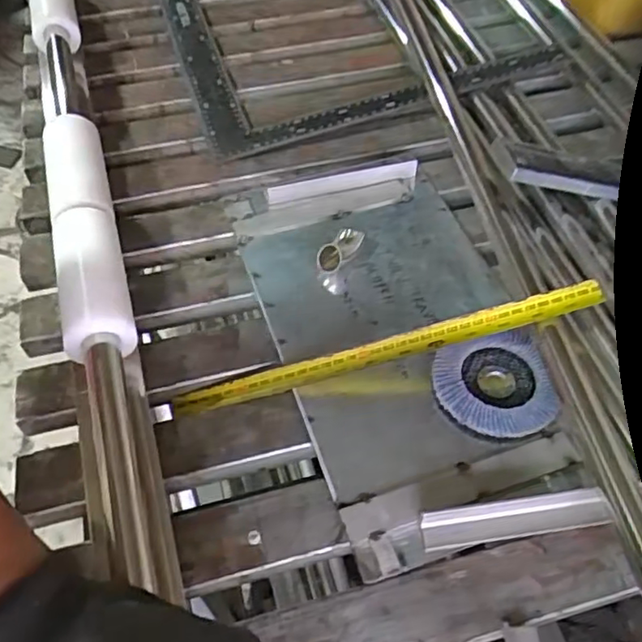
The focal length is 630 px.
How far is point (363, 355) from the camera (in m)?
0.472
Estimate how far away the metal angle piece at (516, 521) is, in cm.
40.9
